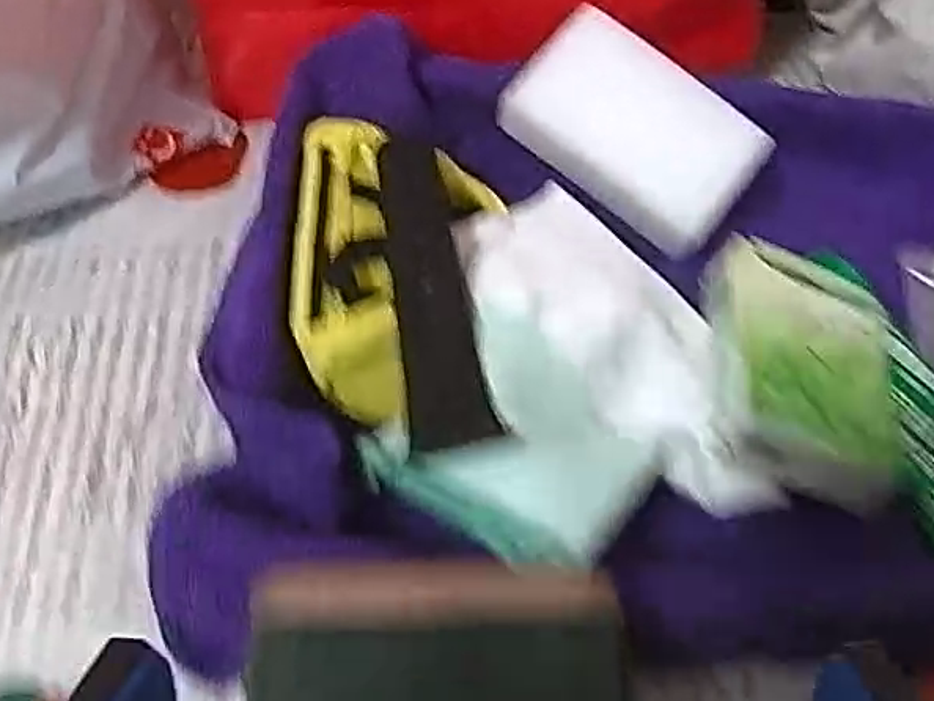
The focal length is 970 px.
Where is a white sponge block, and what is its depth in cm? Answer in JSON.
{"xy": [639, 124], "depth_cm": 31.3}
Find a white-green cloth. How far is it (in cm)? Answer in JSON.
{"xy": [549, 371], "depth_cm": 25.2}
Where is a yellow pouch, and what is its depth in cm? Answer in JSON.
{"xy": [340, 266], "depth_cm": 28.5}
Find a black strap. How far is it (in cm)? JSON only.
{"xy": [430, 313], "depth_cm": 26.5}
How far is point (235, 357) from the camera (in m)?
0.265
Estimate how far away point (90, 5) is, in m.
0.307
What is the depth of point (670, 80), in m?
0.314
